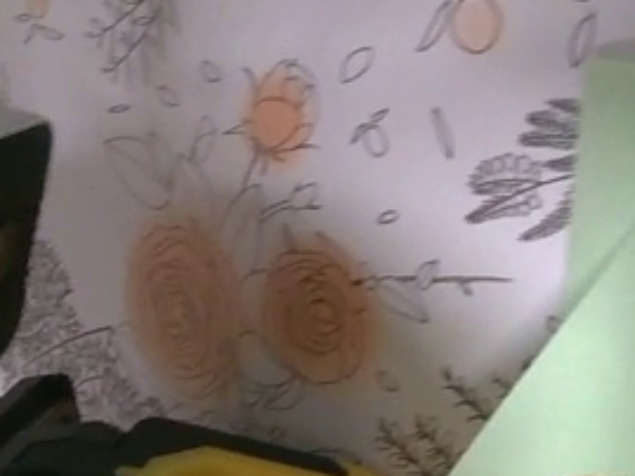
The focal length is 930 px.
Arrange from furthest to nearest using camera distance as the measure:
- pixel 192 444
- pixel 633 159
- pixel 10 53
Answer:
1. pixel 10 53
2. pixel 192 444
3. pixel 633 159

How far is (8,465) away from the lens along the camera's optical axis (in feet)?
0.523

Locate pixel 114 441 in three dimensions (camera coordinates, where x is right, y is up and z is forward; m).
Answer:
(-0.036, -0.036, 0.166)

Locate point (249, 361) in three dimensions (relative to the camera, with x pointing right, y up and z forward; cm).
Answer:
(-1.4, -2.5, 19.4)

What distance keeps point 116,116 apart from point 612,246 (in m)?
0.125

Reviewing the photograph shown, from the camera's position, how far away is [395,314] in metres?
0.164

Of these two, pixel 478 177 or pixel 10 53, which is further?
pixel 10 53

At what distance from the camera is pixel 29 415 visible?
19.0 cm

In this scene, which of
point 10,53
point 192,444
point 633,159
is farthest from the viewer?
point 10,53

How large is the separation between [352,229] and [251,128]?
32 mm

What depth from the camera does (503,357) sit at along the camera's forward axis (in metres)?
0.149

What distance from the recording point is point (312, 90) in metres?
0.169

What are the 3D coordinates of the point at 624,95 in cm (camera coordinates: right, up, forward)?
(4.3, 2.0, 12.8)

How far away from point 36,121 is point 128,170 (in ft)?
0.213

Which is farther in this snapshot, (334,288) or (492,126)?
(334,288)

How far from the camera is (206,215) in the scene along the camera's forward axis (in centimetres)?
19.7

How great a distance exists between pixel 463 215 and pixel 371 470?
0.054 metres

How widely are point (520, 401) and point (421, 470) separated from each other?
33mm

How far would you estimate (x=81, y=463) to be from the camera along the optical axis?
0.159 metres

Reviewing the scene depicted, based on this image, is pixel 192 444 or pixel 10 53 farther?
pixel 10 53

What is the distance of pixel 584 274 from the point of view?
13.6 centimetres

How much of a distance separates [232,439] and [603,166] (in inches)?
3.35

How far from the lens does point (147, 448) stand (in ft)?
0.541
